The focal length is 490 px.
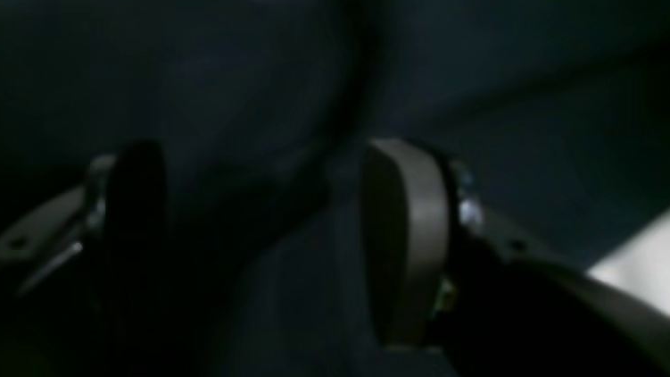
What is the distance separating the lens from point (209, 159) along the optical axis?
0.132 metres

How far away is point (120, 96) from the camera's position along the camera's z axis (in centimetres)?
12.9

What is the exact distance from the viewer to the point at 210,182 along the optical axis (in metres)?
0.132

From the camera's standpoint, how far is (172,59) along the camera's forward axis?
0.143 m

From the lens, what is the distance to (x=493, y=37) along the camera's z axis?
7.65 inches

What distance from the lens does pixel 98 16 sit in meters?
0.135

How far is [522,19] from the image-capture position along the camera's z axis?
0.657 ft

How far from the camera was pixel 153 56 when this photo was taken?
0.140 m

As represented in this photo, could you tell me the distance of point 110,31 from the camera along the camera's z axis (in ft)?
0.446
